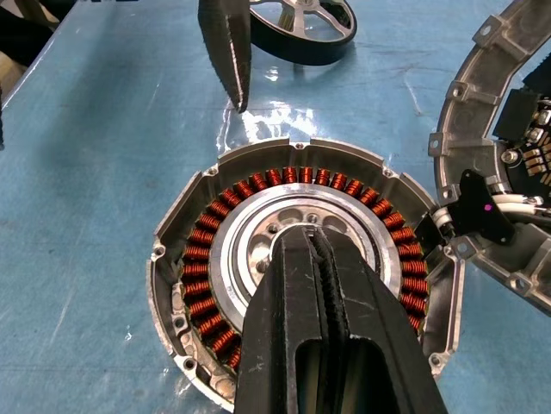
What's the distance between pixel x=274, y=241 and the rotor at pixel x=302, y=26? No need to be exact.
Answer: 15 centimetres
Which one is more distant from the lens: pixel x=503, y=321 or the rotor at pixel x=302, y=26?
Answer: the rotor at pixel x=302, y=26
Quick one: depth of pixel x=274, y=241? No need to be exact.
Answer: 11 centimetres
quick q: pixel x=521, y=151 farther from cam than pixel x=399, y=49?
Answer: no
